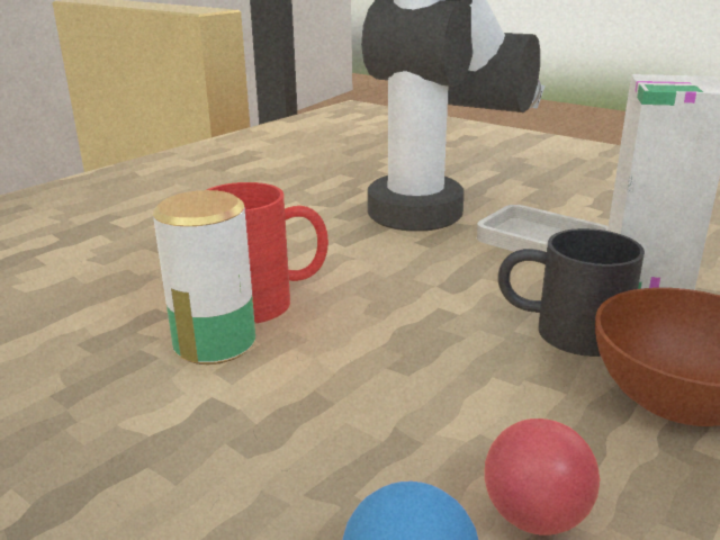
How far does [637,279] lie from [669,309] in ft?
0.11

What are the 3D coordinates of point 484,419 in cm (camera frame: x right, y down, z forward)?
(8.5, 10.2, 48.1)

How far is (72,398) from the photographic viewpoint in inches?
19.99

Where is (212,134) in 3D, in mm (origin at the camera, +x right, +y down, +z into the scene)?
(-300, -275, 1429)

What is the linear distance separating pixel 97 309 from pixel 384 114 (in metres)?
0.78

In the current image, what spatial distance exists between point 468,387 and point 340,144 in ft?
2.17

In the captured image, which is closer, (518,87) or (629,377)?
(629,377)

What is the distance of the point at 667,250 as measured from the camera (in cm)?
58.3

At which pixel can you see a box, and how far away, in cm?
[668,174], 55.7 cm

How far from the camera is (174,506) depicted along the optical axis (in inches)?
16.19

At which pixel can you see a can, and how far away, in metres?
(206, 275), 0.508 metres

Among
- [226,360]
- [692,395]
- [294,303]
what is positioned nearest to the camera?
[692,395]

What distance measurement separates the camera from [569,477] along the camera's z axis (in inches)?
14.11

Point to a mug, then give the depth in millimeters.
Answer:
[576, 284], 529 millimeters

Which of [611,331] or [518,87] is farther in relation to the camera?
[518,87]

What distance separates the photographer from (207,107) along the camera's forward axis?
55.31 inches

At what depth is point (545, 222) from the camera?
30.91 inches

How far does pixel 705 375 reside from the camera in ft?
1.69

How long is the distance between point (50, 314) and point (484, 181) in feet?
1.84

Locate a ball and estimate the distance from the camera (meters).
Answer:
(541, 476), 0.358 meters

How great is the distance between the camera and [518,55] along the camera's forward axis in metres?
0.76
